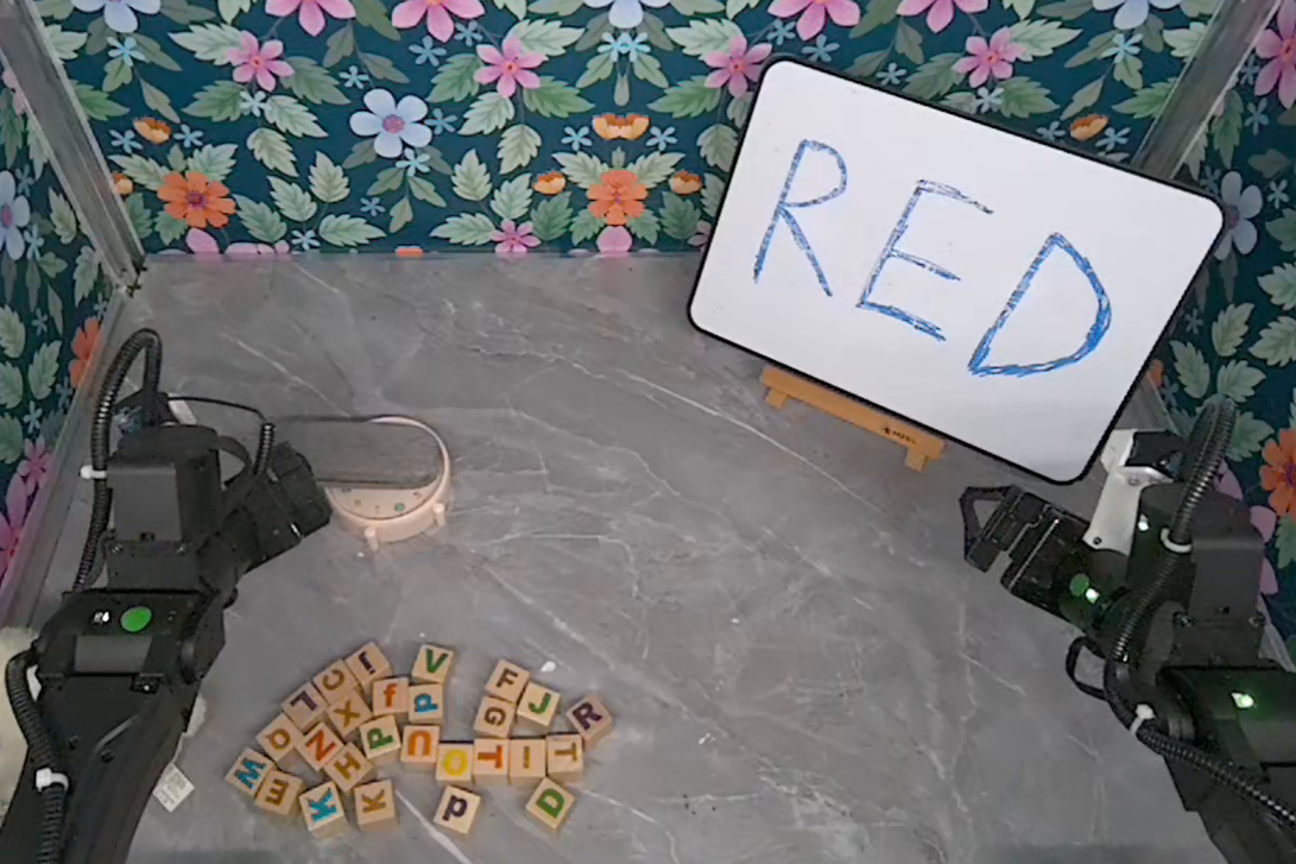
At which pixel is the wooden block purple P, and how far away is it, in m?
(456, 811), 0.810 m
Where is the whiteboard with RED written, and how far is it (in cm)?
(1003, 295), 94.7 cm
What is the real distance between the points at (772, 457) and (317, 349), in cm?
51.3
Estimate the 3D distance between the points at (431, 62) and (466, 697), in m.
0.63
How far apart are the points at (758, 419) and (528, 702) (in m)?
0.40
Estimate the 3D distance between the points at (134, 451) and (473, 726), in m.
0.41
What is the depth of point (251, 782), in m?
0.82
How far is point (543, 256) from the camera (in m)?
1.26
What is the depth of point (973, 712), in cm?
88.9
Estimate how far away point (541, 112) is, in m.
1.11
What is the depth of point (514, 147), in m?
1.15
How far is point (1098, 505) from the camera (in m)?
0.70
